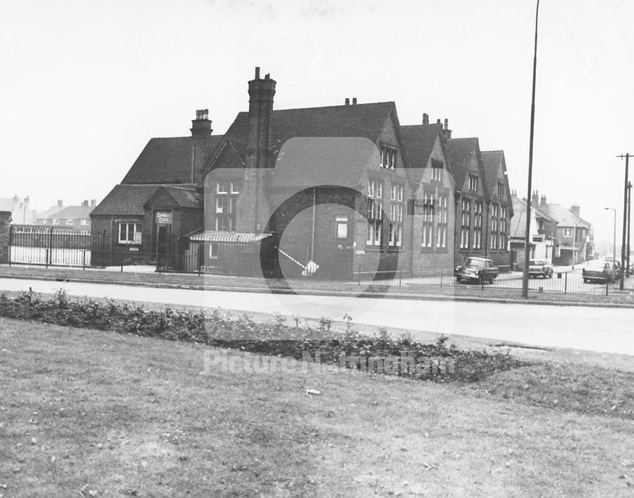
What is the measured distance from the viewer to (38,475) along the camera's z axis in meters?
5.17

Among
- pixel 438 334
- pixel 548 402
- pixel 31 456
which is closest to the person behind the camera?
pixel 31 456

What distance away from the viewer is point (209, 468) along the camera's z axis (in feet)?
18.1

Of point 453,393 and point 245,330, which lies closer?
point 453,393

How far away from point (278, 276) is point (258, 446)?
96.0 feet

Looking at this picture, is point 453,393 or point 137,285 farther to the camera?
point 137,285

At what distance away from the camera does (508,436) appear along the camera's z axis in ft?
22.3

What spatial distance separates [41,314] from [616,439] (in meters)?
10.8

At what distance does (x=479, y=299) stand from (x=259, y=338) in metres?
16.6

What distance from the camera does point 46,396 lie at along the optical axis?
718 cm

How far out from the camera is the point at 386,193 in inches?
1584

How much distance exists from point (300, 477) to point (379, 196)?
113ft

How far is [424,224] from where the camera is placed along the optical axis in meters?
45.8

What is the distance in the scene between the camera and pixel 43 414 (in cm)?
654

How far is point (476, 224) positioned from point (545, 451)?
52020 mm

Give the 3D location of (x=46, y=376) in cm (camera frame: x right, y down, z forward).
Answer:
(-325, 153, 808)

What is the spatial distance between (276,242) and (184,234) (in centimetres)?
719

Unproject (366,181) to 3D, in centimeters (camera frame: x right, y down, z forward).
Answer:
(276, -377, 3745)

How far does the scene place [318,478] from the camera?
17.9 ft

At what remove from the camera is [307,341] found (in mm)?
11312

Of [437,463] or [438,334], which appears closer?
[437,463]

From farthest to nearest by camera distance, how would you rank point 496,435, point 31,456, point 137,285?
point 137,285 → point 496,435 → point 31,456

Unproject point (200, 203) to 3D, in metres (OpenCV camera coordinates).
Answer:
(-7.54, -2.95, 43.57)
